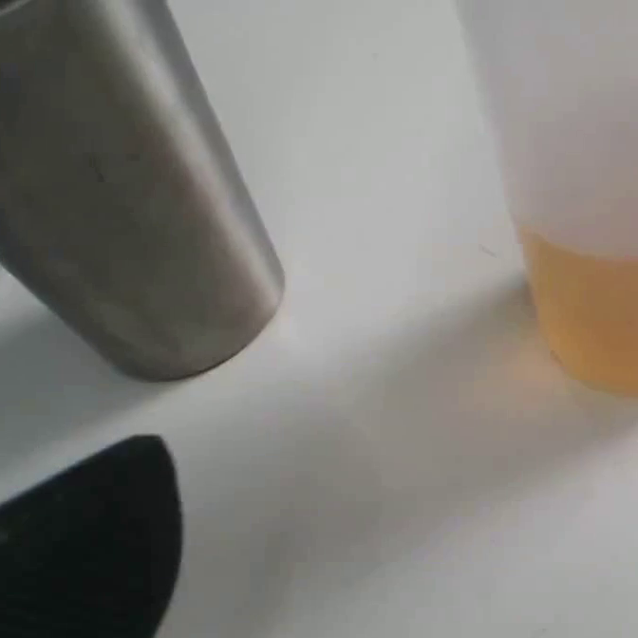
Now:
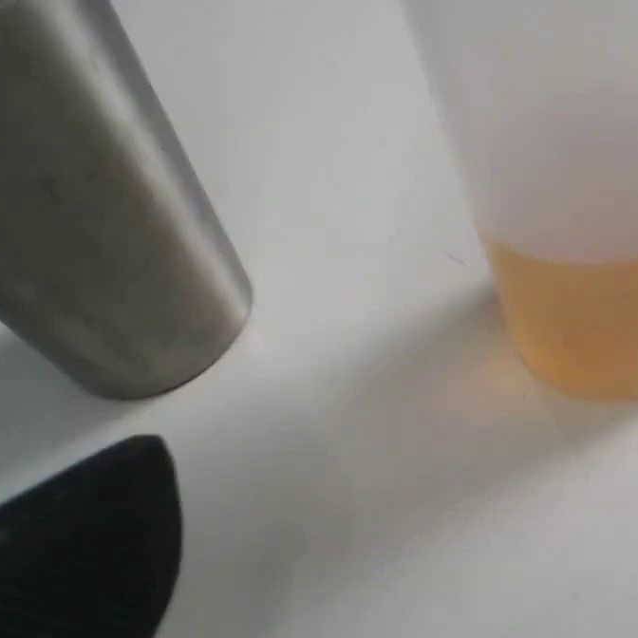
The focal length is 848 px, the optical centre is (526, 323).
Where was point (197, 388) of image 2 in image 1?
[226, 372]
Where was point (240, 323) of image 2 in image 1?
[272, 308]
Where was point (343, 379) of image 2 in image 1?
[371, 368]
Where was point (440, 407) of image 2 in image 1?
[467, 399]
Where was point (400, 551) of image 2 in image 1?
[424, 540]
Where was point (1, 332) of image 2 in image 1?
[34, 311]
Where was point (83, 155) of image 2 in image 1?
[125, 136]
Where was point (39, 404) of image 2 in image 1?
[70, 383]
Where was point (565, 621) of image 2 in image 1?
[588, 616]
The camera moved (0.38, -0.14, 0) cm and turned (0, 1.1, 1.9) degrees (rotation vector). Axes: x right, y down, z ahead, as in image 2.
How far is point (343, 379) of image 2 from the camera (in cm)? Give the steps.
In image 1: (371, 368)
Lens distortion: small
Without the rotation = (371, 368) rotated by (0, -1.1, -1.9) degrees = (356, 374)
Shift in x = 356 - 343 = 13 px
Pixels from centre = 356 - 526 = -170 px
Depth = (focal length · move right - pixels from centre · move ahead) / shift = (848 · 0.38 - (-170) · 0) / 13 = (322.24 - 0) / 13 = 322.24 / 13 = 24.8 cm
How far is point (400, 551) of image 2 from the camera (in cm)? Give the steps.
In image 1: (424, 540)
Lens distortion: small
Without the rotation = (424, 540) rotated by (0, -1.1, -1.9) degrees = (415, 544)
Shift in x = 415 - 400 = 15 px
Pixels from centre = 415 - 526 = -111 px
Depth = (focal length · move right - pixels from centre · move ahead) / shift = (848 · 0.38 - (-111) · 0) / 15 = (322.24 - 0) / 15 = 322.24 / 15 = 21.5 cm
